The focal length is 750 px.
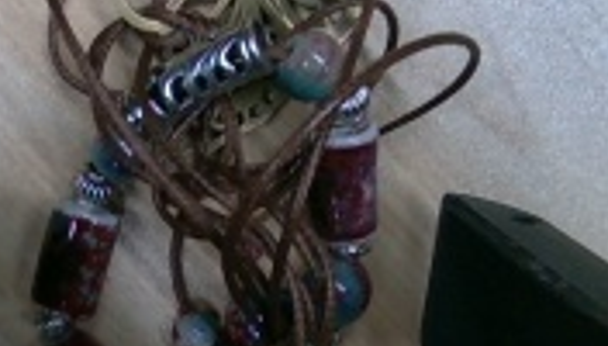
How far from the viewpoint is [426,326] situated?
110 millimetres

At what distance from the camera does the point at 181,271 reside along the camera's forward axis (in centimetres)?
10.5

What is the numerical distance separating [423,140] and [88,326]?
5.4 centimetres

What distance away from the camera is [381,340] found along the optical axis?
0.374 ft

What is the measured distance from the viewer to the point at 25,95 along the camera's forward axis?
9.9 cm

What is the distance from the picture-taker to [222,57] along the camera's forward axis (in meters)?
0.09

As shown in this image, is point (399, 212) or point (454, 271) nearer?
point (454, 271)

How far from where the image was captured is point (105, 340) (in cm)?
10.5

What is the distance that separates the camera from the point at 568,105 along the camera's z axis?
11.5cm

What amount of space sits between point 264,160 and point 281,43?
0.02m

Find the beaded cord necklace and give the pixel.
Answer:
(219, 233)

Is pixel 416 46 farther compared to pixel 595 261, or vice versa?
pixel 416 46

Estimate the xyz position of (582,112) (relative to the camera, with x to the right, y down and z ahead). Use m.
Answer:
(0.037, -0.008, 0.116)

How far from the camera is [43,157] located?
0.331 ft

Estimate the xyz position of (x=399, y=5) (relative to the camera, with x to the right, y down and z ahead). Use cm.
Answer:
(1.2, -2.3, 10.8)

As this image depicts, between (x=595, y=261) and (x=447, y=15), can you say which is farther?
(x=447, y=15)
